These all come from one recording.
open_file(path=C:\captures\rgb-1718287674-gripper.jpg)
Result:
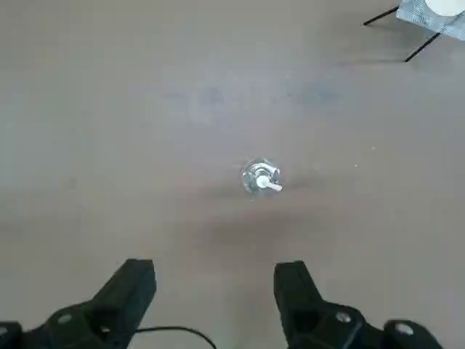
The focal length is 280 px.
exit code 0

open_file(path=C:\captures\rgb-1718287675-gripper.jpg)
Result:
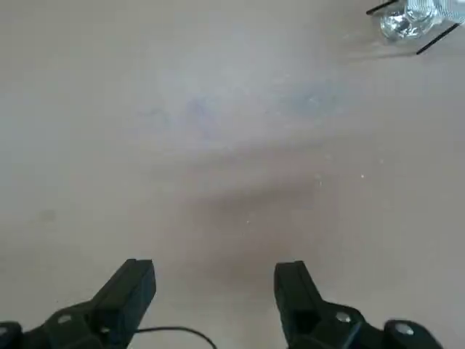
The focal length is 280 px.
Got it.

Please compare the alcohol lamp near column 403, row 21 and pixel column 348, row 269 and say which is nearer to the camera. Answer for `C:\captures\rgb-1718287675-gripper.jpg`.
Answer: The alcohol lamp near column 403, row 21.
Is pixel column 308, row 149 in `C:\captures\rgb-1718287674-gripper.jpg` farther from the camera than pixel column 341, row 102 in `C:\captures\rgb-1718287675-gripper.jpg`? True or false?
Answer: True.
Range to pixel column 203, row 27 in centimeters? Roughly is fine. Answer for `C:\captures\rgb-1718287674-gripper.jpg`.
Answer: About 56 cm.
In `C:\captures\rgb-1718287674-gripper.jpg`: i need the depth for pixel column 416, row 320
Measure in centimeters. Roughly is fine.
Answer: About 66 cm.
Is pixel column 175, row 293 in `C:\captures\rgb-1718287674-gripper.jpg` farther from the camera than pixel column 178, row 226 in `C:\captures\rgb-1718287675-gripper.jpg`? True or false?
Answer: True.
